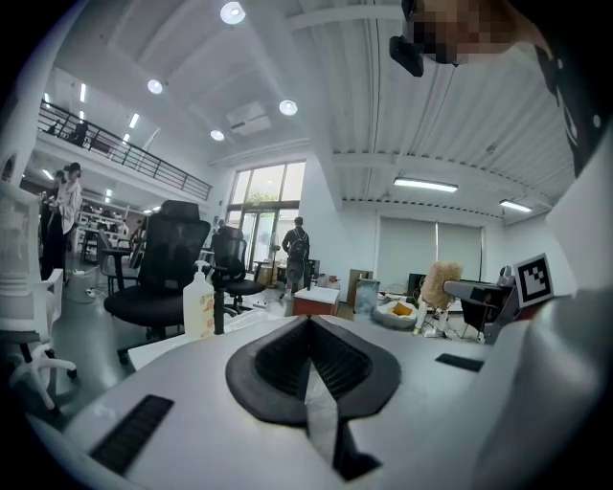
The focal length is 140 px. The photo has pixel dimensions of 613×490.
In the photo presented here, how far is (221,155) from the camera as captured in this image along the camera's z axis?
17.516 feet

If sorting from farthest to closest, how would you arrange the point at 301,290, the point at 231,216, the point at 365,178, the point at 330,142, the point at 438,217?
the point at 231,216 → the point at 438,217 → the point at 365,178 → the point at 330,142 → the point at 301,290

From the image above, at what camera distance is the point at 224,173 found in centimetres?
586.8

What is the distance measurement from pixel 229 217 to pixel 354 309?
18.670ft

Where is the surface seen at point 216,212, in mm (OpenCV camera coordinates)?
(-3900, -1328, 5583)

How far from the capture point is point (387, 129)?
1483mm

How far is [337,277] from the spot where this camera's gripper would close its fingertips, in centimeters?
390.2

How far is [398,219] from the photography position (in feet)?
12.057

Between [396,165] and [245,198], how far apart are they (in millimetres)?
5301

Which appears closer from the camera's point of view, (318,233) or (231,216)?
(318,233)

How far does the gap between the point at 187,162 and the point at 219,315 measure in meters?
7.125

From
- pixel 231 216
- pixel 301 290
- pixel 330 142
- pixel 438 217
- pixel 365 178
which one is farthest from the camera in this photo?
pixel 231 216

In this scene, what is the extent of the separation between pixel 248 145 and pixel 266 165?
1.086 meters

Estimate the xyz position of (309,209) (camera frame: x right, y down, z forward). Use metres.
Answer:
(0.063, -1.061, 4.353)

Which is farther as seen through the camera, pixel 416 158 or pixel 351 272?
pixel 351 272

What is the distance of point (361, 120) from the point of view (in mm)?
1439

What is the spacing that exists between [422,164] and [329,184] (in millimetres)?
1725

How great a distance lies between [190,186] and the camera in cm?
490.1

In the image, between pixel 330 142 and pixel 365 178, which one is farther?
pixel 365 178

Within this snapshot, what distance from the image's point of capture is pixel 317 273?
3.477 metres

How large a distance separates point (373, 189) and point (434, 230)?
2269mm

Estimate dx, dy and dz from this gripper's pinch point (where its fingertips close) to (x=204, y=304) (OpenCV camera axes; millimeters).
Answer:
(-355, 152, 297)

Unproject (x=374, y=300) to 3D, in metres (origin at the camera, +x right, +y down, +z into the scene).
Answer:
(1.510, 1.269, 2.977)

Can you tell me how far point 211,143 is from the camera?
15.668 feet

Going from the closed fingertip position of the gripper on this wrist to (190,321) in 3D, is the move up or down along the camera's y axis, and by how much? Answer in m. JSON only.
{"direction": "down", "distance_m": 0.201}

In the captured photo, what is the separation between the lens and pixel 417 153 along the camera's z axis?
1.717 meters

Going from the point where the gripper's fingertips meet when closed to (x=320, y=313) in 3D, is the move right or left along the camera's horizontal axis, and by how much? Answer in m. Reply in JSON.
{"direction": "right", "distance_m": 0.117}
